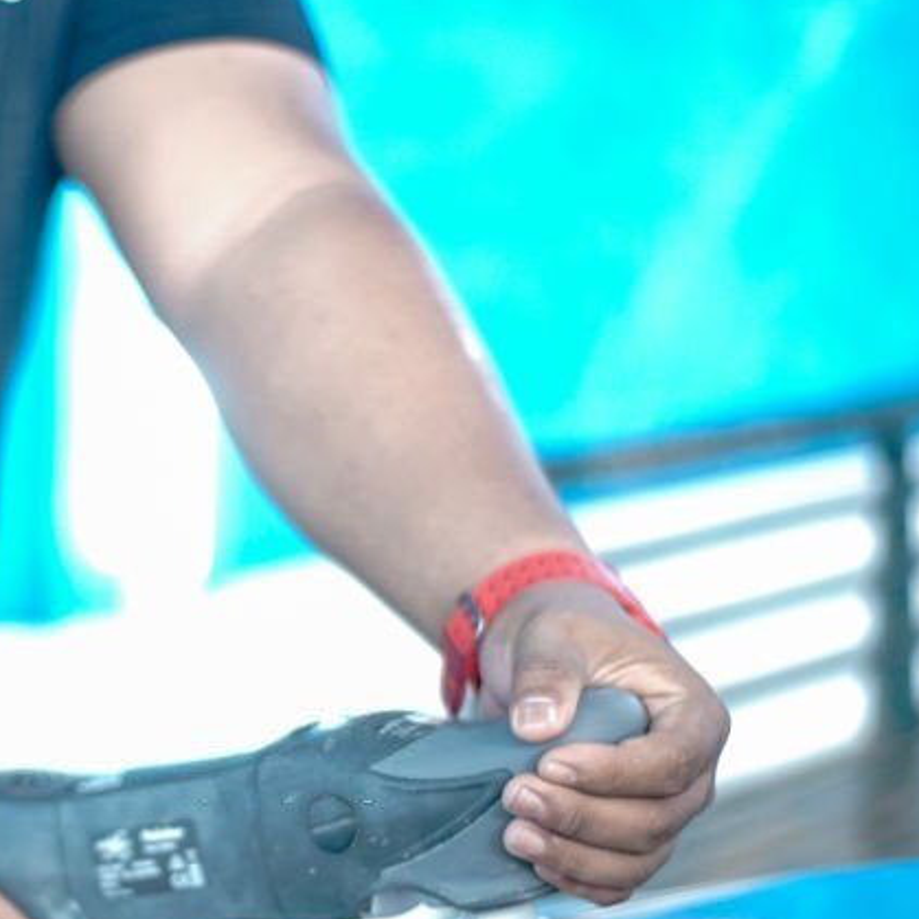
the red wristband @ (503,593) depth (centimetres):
141
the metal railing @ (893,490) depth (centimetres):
470
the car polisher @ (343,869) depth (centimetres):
129
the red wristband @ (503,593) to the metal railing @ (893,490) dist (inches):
134
